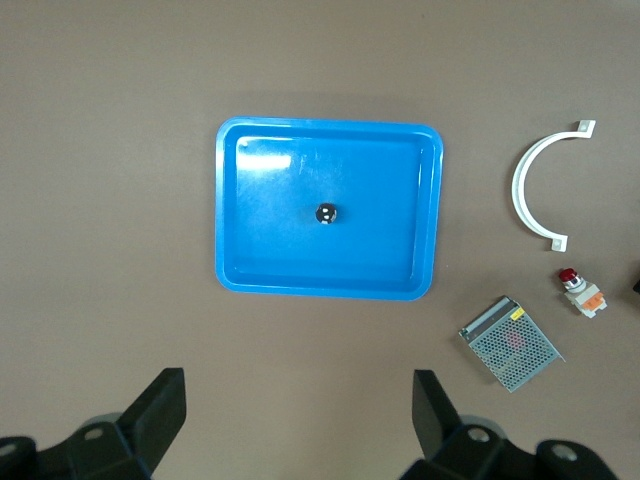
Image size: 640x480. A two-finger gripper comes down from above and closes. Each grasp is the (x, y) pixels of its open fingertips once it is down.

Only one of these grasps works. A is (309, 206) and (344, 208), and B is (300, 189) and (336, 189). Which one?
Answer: A

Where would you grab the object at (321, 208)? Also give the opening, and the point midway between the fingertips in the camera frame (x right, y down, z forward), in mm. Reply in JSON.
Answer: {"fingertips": [[310, 212], [341, 212]], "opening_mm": 47, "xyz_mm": [5, -49, 590]}

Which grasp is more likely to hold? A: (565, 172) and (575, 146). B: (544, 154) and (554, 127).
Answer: B

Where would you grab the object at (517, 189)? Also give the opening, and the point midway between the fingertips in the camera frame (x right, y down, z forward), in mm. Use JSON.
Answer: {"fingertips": [[504, 178], [525, 181]], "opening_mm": 33, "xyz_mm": [296, -99, 594]}

